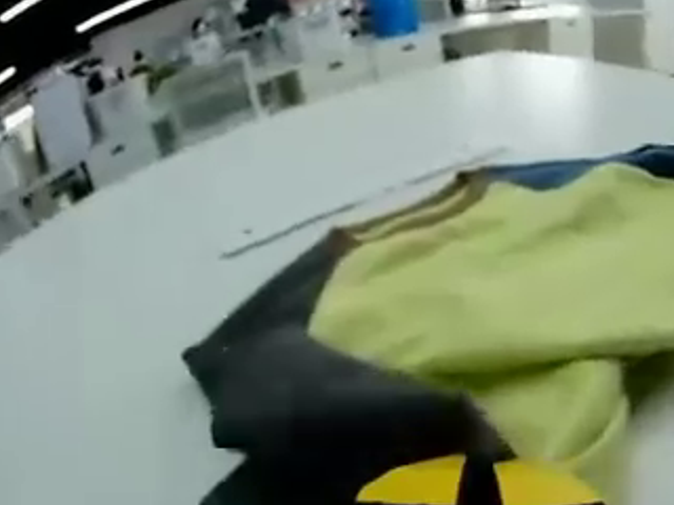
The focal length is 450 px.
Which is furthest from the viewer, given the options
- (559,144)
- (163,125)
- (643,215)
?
(163,125)

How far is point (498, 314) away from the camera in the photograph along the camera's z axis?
0.185 m

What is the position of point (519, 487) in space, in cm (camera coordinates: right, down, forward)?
(3.9, 5.5, 8.6)

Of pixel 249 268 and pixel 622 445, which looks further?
pixel 249 268

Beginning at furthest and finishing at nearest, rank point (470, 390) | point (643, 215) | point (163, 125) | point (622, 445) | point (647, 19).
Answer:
point (647, 19), point (163, 125), point (643, 215), point (470, 390), point (622, 445)

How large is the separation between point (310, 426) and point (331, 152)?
436 millimetres

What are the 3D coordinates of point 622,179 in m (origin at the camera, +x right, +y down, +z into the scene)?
(0.188, -0.052, 0.253)

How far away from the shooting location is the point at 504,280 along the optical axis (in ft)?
0.713

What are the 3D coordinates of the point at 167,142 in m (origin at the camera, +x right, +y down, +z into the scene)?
(-0.864, -0.528, 2.054)

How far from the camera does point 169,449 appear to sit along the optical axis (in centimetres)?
21.2

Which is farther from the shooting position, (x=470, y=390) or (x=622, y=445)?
(x=470, y=390)

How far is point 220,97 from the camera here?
6.688 feet

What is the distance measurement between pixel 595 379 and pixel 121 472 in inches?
9.48

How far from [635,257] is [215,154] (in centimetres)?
67.5

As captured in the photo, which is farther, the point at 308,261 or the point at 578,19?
the point at 578,19

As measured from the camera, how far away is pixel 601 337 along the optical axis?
0.468 ft

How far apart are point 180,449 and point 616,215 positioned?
295 millimetres

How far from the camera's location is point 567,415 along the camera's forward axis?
0.131 meters

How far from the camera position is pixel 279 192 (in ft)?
1.546

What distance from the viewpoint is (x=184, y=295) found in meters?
0.348

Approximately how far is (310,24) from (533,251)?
2169 mm

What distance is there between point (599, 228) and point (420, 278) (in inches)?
4.72

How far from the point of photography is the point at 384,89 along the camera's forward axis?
32.35 inches
